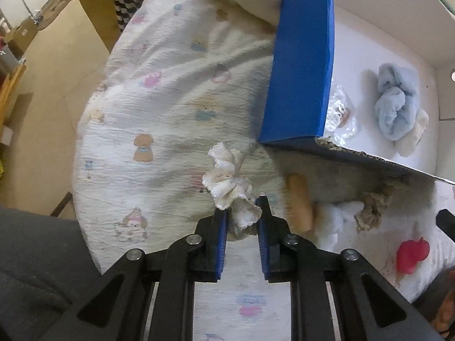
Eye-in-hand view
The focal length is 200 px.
<question>What's the grasp width for the tan roll @ (300, 204) (inches)?</question>
<answer>0.8 inches</answer>
